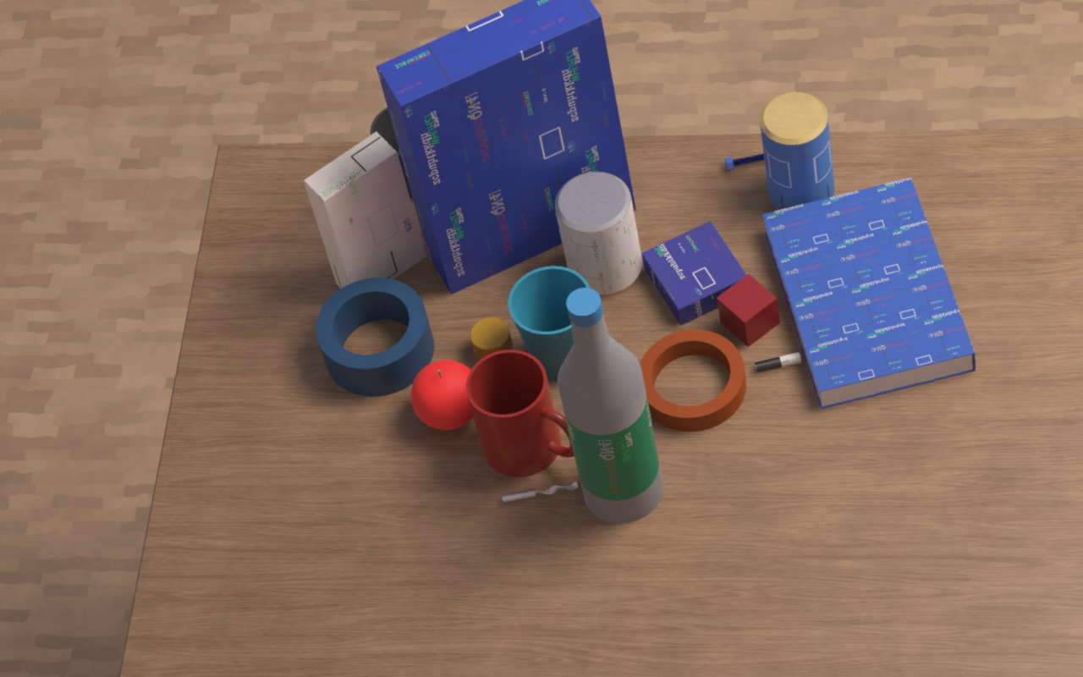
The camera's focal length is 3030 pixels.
### Pick the farther one: the spot at pixel (x=156, y=443) or the spot at pixel (x=482, y=246).
The spot at pixel (x=156, y=443).

### So how far away from us is the spot at pixel (x=845, y=200) in this picture? In metres, please.
About 3.0 metres from the camera.

### Could you work out the distance between the box @ (x=503, y=131) and the battery @ (x=777, y=362)? In metres, please.
The distance is about 0.3 metres.

